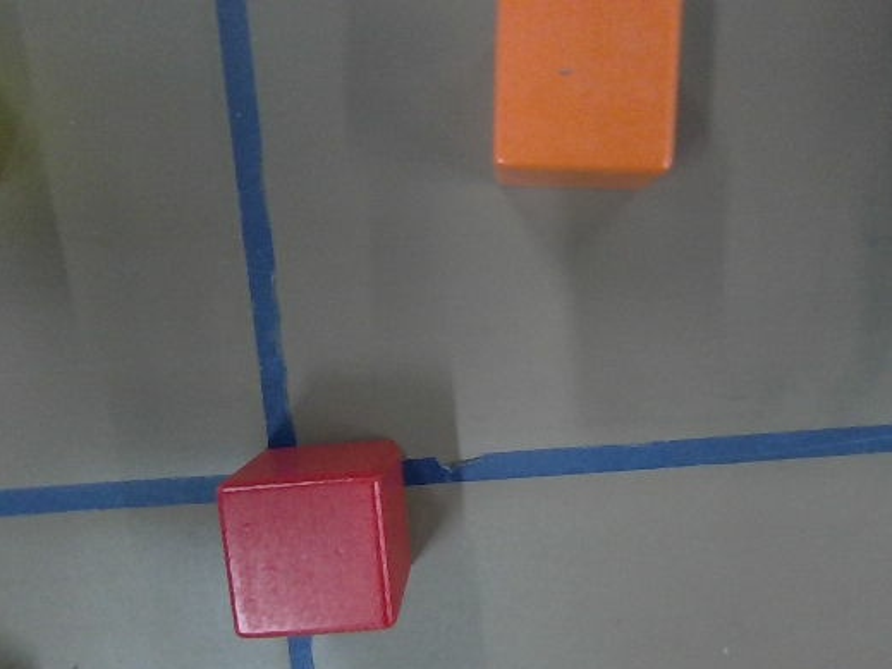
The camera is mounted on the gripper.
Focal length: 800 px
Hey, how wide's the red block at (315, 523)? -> The real-world width of the red block at (315, 523) is close to 58 mm.
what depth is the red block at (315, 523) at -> In this image, the depth of the red block at (315, 523) is roughly 237 mm.
